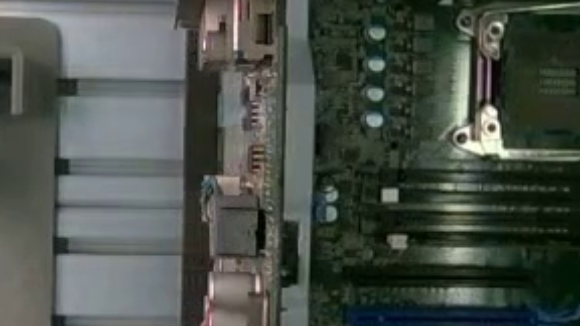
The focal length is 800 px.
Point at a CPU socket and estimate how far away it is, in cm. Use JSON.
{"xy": [556, 79], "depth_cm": 38.1}
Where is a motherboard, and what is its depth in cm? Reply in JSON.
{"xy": [570, 302], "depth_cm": 38.8}
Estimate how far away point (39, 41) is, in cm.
39.1
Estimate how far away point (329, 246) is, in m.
0.384
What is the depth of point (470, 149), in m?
0.383
